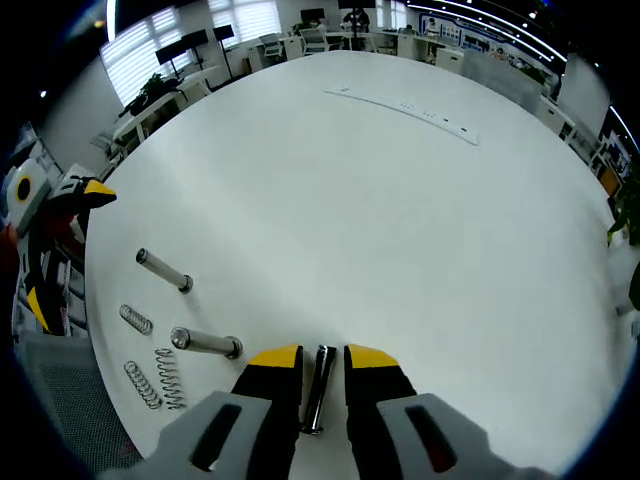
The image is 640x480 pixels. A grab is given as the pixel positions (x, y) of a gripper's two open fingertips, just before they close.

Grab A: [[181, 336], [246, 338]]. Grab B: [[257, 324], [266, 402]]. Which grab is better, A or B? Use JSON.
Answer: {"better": "A", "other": "misses"}

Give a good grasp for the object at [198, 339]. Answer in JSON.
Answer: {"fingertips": [[184, 372], [241, 312]]}

